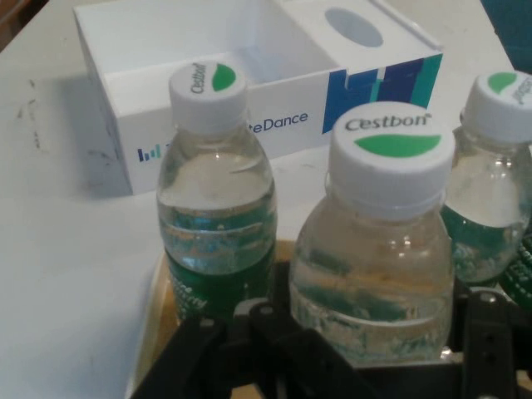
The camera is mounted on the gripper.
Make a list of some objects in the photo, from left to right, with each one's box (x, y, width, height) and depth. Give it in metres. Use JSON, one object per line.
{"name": "white cardboard box", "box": [75, 0, 366, 193], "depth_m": 0.492}
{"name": "wooden tray", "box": [125, 240, 169, 159], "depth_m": 0.334}

